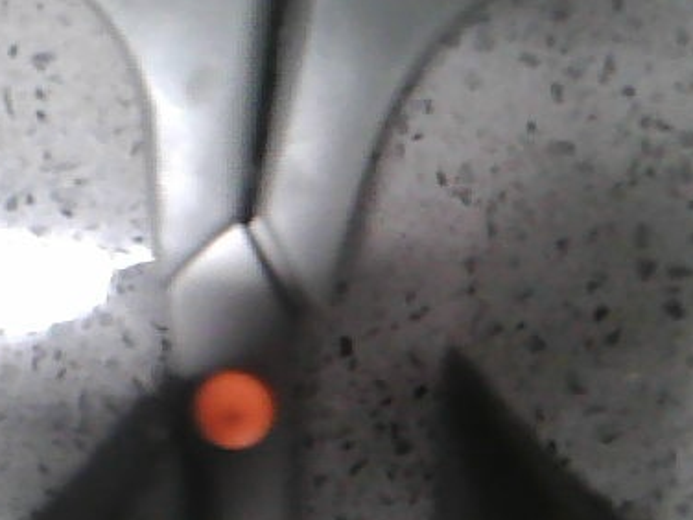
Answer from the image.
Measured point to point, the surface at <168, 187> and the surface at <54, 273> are 2 cm apart.
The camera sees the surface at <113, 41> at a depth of 11 cm.
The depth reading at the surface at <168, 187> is 11 cm.
